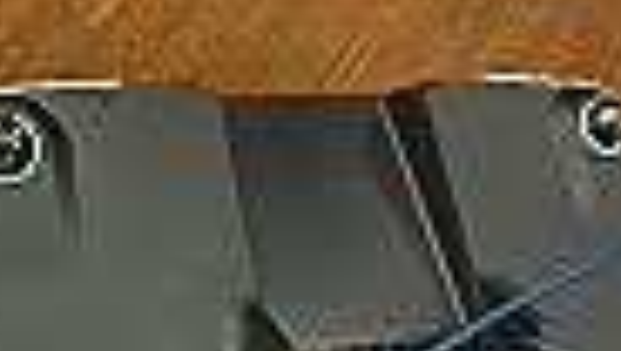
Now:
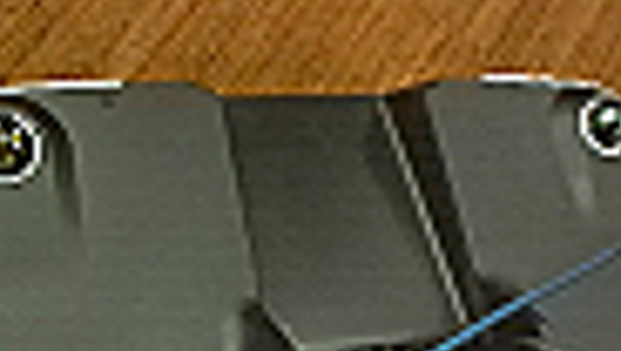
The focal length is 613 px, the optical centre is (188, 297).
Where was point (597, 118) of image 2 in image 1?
[597, 117]
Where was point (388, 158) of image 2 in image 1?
[387, 159]
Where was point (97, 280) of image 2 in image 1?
[97, 280]
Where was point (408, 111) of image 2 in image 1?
[408, 111]
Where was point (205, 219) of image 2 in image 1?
[205, 219]
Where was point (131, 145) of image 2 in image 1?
[131, 145]
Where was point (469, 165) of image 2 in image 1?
[468, 165]
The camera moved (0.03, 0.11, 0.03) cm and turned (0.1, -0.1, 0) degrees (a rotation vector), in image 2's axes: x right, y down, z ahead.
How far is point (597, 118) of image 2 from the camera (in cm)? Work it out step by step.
Match in image 1: (597, 117)
Lens distortion: small
Without the rotation = (597, 117) rotated by (-0.1, 0.1, 0) degrees = (598, 118)
Shift in x = 598 - 597 = 1 px, too small to triangulate
Depth by eye ~ 56.6 cm
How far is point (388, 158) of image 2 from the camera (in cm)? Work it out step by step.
Match in image 1: (387, 159)
Lens distortion: small
Without the rotation = (387, 159) rotated by (-0.1, 0.1, 0) degrees = (388, 160)
Shift in y = 160 - 158 = 2 px, too small to triangulate
Depth by eye ~ 55.2 cm
